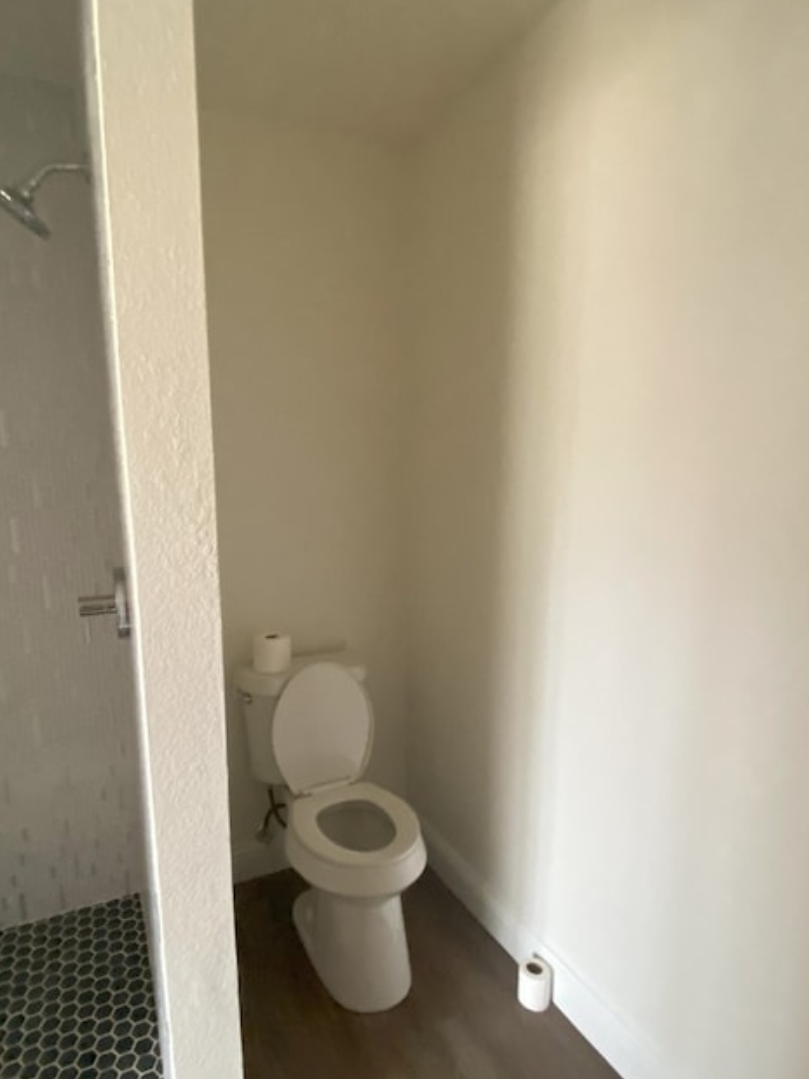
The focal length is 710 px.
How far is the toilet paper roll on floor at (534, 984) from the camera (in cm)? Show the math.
Endpoints: (536, 955), (534, 1013)
Actual span ≈ 14.7 cm
Apparent span = √((536 − 534)² + (1013 − 955)²) = 58 px
Distance = focal length × actual span ÷ apparent span = 710 × 14.7 ÷ 58 = 179.9 cm
